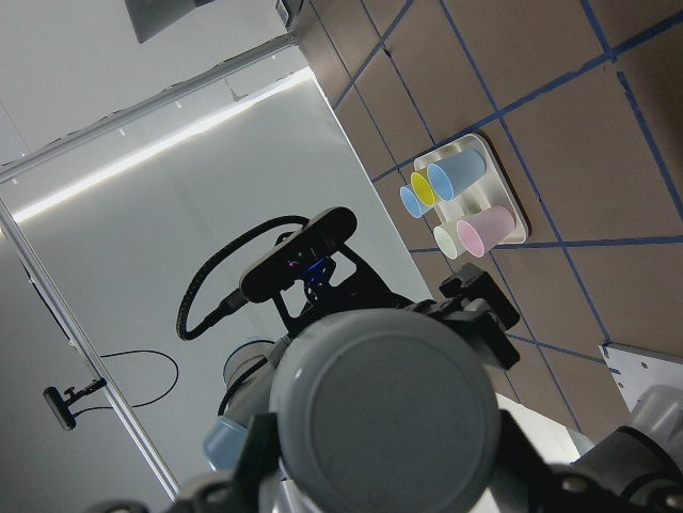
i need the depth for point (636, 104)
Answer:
56.0 cm
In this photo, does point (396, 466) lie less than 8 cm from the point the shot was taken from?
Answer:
Nope
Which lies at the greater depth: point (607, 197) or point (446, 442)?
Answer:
Point (607, 197)
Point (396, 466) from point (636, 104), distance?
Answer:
57.5 cm
